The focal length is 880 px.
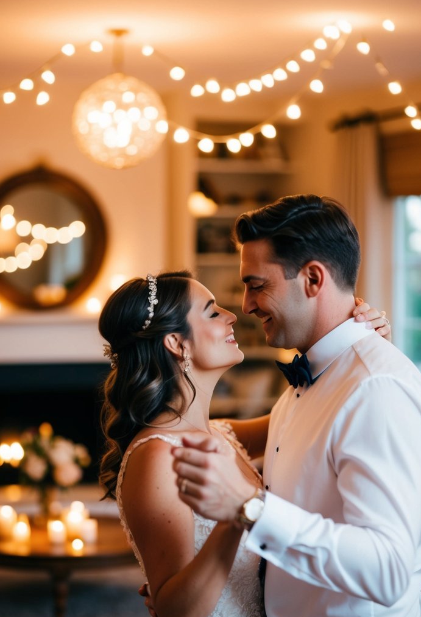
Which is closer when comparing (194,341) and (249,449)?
(194,341)

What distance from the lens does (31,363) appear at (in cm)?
632

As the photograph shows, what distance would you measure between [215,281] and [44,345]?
57.8 inches

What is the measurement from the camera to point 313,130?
693 cm

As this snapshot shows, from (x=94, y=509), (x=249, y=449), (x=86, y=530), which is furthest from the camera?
(x=94, y=509)

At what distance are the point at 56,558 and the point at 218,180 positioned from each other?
377 centimetres

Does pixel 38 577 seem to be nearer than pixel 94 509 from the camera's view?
Yes

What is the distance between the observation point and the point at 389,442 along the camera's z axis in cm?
151

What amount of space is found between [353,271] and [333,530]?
2.19ft

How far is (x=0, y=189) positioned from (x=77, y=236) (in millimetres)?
644

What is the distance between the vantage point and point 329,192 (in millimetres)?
6565

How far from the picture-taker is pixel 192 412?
2.09 m

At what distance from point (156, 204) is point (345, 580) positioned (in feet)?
17.8

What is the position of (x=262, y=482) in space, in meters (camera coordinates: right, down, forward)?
(0.13, 0.44, 2.20)

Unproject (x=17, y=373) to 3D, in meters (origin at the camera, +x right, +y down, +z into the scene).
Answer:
(-1.38, 0.47, 6.29)

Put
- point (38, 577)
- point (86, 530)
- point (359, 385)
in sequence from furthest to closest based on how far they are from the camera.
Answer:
point (38, 577) > point (86, 530) > point (359, 385)

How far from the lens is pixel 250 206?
22.3ft

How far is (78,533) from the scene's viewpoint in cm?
450

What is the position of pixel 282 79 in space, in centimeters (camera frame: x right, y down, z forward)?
(43, -138, 534)

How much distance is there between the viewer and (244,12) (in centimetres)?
424

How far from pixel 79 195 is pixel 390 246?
2.28 meters

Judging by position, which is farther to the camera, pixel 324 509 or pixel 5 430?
pixel 5 430

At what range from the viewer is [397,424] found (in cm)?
153
